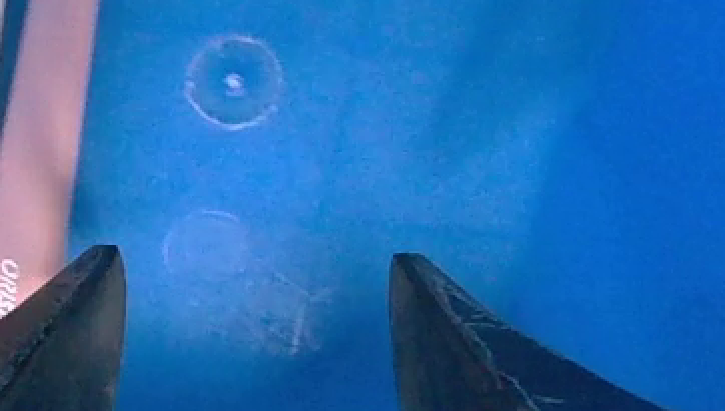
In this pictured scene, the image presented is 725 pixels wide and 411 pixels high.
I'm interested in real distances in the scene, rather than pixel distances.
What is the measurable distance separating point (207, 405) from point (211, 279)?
0.030 m

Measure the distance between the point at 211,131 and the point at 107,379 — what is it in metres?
0.051

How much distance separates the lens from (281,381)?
187 mm

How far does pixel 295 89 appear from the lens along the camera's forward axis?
15.9 centimetres

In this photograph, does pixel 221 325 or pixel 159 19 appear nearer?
pixel 159 19

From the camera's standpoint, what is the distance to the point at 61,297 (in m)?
0.114

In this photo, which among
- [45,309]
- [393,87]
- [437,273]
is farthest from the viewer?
[393,87]

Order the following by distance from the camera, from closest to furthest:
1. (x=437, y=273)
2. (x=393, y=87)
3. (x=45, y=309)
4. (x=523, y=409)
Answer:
(x=523, y=409) < (x=45, y=309) < (x=437, y=273) < (x=393, y=87)

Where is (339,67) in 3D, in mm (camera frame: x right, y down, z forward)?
(-5, -26, 160)

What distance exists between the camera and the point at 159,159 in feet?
0.521

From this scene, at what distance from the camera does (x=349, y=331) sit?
0.185 meters

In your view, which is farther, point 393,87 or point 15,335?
point 393,87

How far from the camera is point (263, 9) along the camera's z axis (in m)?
0.151

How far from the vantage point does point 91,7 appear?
0.144 meters

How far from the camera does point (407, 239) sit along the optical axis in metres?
0.181

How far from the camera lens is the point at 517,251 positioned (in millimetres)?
188

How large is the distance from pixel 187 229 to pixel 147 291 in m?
0.016

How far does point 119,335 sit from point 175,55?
5.0 cm

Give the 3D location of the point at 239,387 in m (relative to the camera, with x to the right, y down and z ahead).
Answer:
(-0.027, 0.039, 0.185)

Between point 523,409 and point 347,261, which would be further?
point 347,261

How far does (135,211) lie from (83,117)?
2.2cm

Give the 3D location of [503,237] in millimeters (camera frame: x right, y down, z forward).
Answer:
(29, 7, 187)

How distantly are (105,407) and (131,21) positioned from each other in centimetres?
6.6
